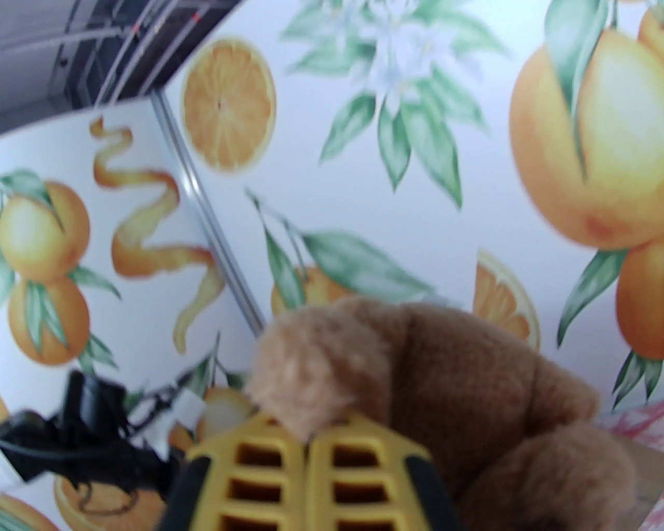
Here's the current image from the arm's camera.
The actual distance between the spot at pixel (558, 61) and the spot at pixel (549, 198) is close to 18.8 centimeters.
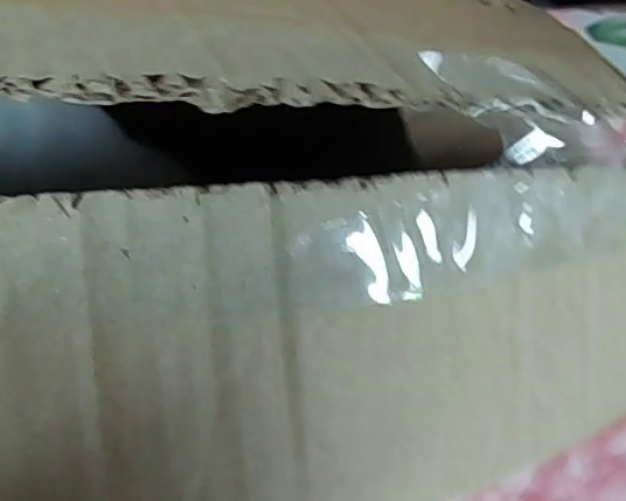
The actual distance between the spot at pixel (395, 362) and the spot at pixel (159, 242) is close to 5.0 centimeters.
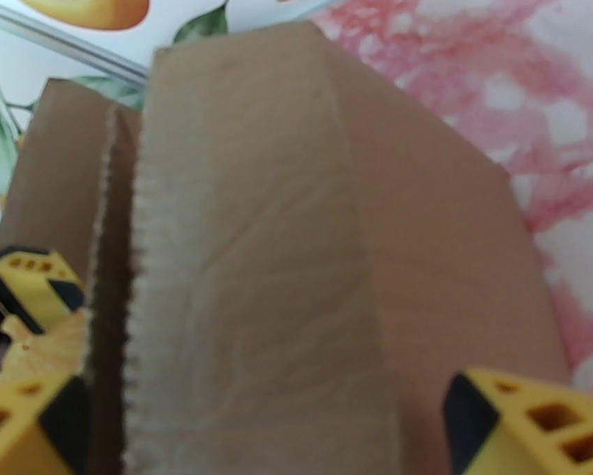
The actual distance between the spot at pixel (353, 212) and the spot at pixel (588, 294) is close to 16.6 centimeters.
